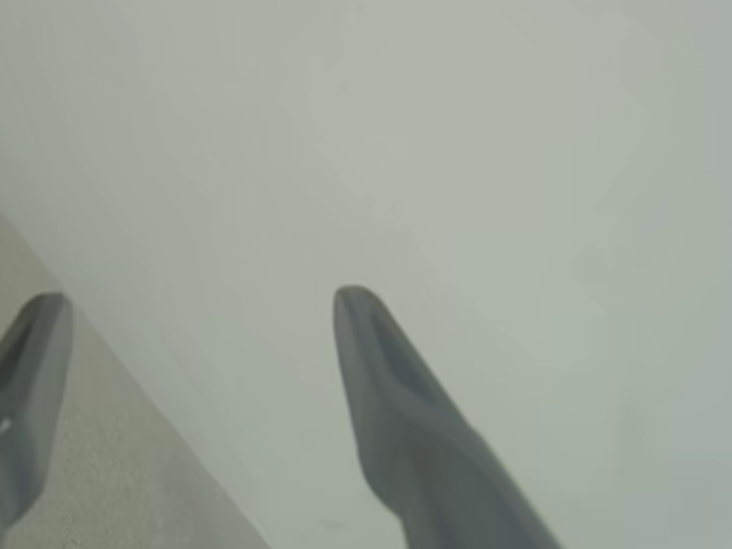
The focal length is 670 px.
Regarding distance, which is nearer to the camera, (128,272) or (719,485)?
(128,272)

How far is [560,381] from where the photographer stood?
92.6cm

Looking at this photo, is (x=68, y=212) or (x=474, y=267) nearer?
(x=68, y=212)

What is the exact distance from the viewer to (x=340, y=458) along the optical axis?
903mm

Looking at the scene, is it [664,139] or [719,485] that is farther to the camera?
[719,485]

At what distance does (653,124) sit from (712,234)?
0.188m

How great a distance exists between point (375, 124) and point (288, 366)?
0.995 feet

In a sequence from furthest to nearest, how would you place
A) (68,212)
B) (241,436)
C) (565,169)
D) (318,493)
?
(318,493) → (241,436) → (565,169) → (68,212)

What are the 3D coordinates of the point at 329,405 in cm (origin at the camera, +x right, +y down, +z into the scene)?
(-4.7, 16.2, 83.3)

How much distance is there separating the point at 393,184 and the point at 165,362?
1.028 feet

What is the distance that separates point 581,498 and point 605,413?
0.193 meters

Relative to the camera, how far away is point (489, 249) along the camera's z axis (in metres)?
0.759

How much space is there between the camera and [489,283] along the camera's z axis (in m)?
0.789

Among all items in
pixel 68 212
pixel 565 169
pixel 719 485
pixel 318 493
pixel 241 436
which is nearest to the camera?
pixel 68 212

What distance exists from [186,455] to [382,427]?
49.6 centimetres

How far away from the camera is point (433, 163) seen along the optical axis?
67.2 centimetres

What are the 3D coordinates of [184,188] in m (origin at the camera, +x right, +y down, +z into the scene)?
(-0.169, -0.081, 0.603)

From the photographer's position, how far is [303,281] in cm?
70.9

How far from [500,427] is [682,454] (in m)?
0.339

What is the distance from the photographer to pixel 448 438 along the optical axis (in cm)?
7.9

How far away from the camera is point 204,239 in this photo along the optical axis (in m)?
0.642

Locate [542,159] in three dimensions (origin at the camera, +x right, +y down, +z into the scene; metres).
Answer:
(0.171, -0.115, 0.709)

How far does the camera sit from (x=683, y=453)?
110.8cm
